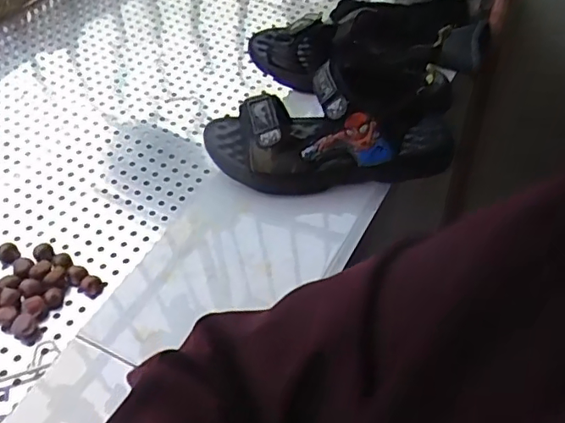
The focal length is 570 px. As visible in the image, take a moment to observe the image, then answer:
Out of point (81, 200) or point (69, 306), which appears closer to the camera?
point (69, 306)

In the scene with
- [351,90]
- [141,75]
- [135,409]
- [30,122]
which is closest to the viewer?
[135,409]

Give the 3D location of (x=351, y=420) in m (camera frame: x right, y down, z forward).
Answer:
(0.025, 0.076, 0.207)

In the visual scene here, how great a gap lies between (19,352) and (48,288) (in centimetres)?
6.9

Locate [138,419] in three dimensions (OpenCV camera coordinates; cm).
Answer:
(-5.9, 8.5, 23.2)

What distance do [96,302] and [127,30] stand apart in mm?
502

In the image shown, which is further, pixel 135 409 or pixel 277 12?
pixel 277 12

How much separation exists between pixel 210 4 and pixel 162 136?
336 millimetres

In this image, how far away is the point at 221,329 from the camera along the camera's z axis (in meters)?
0.266

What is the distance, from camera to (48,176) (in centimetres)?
70.6

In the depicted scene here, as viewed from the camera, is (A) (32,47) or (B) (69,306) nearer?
(B) (69,306)

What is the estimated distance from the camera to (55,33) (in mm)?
906

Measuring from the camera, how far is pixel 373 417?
8.10 inches

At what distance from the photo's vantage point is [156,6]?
97.6cm

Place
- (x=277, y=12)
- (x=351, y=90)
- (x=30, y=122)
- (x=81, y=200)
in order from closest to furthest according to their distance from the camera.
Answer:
(x=351, y=90)
(x=81, y=200)
(x=30, y=122)
(x=277, y=12)

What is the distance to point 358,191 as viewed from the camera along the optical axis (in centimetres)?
50.8

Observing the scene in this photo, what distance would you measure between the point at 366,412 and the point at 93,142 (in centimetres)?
63.3

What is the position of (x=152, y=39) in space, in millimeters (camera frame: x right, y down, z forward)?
(-205, -272, 900)

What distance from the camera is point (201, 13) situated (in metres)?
0.966

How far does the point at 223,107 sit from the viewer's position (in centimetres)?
81.6

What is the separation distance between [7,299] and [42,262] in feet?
0.172

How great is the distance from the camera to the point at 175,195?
704 mm

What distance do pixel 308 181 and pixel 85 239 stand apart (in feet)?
0.983
